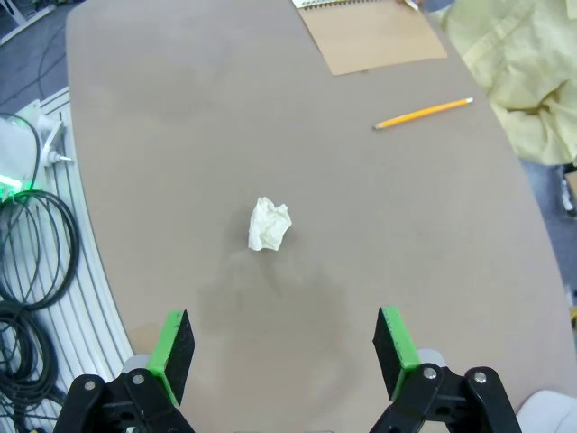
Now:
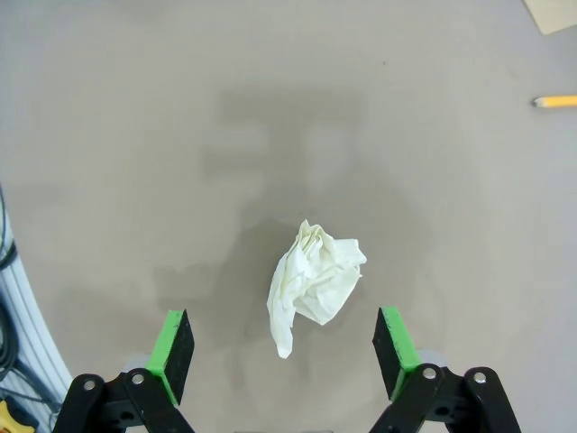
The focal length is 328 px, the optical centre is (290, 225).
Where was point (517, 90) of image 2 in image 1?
[362, 124]
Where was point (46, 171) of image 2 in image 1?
[122, 199]
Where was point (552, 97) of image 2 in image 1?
[384, 121]
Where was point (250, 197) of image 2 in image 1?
[233, 197]
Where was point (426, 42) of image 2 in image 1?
[307, 115]
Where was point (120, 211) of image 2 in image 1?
[168, 213]
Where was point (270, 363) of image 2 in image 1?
[254, 287]
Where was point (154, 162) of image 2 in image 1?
[186, 188]
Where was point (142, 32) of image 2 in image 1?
[173, 128]
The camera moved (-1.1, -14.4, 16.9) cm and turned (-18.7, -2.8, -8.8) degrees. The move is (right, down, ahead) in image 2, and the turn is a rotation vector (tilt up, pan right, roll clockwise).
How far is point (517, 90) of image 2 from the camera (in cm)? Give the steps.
Match in image 1: (362, 124)
Lens distortion: too large to triangulate
Depth: about 16.7 cm
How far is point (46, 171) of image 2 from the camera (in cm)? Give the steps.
Match in image 1: (122, 199)
Lens distortion: too large to triangulate
Depth: about 17.3 cm
